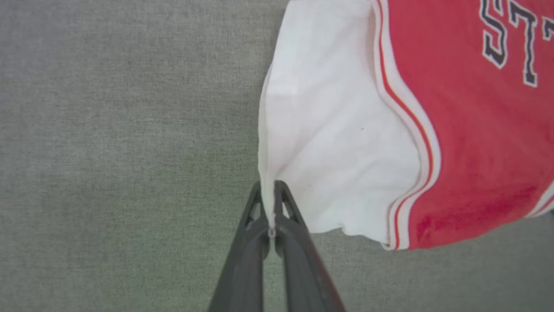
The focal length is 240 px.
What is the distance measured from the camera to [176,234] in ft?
0.474

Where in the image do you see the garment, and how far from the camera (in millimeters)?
[471, 129], 150 millimeters

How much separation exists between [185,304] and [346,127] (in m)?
0.151

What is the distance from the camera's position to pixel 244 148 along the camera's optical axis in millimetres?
144

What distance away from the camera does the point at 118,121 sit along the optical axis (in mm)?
135

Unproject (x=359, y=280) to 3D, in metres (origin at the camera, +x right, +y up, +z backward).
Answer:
(0.054, -0.082, -0.158)

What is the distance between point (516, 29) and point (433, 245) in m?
0.165

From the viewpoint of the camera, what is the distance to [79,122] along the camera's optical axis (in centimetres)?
13.4

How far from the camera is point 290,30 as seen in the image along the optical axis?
14.3cm

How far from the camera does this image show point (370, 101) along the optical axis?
14.8 centimetres

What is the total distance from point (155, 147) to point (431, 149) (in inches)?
6.63

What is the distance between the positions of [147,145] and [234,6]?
10.2cm

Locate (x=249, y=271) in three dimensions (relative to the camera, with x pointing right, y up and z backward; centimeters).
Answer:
(-0.7, -3.0, -6.3)

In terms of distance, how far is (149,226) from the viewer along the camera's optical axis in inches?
5.62

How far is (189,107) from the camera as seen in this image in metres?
0.139
